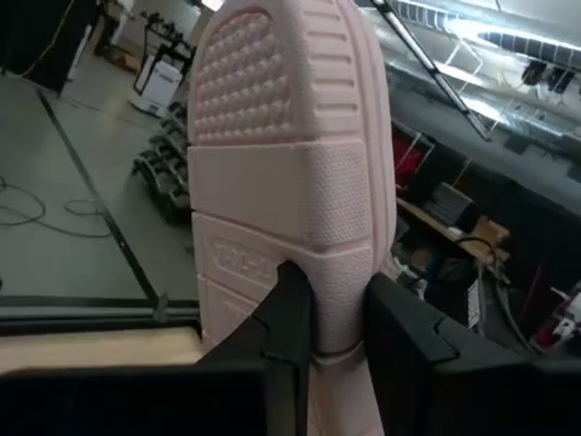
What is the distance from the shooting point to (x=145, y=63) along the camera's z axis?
573.4 centimetres

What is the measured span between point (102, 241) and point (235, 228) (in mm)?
2566

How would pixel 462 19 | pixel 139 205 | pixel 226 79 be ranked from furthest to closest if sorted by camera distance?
pixel 462 19, pixel 139 205, pixel 226 79

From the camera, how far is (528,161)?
4.593 m

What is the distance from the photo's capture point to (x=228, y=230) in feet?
0.408

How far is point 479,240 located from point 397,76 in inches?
99.75

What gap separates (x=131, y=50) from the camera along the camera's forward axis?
586.9 cm

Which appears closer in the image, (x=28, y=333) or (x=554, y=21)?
(x=28, y=333)

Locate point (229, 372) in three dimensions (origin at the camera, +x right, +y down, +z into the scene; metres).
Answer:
(-0.005, 0.014, 0.035)

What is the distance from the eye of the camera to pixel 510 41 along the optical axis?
3.630 meters

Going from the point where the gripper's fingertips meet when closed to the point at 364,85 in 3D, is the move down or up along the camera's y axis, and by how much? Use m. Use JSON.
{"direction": "up", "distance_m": 0.052}

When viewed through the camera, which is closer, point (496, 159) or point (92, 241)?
point (92, 241)

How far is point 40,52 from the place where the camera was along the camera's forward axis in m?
3.953

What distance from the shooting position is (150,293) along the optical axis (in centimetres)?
222.2

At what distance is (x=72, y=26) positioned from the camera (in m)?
3.960

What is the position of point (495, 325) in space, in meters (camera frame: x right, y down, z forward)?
(0.210, 0.109, 0.391)

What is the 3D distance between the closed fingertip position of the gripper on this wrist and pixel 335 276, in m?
0.020

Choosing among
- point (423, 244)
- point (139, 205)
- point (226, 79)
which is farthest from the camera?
point (423, 244)

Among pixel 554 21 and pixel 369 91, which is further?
pixel 554 21

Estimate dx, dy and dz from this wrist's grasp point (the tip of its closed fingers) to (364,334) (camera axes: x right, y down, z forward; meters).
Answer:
(0.005, 0.008, -0.016)

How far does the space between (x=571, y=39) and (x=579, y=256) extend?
84.34 inches

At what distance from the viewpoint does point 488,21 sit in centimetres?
365.0

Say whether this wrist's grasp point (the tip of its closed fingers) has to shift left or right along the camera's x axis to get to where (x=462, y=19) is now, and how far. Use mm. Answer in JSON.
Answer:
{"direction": "right", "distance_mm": 1707}

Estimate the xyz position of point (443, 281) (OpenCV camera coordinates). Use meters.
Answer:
(0.211, 0.087, 0.532)

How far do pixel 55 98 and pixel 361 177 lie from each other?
196.07 inches

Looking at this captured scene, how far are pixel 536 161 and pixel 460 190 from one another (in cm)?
92.9

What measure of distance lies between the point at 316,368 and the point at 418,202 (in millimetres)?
5109
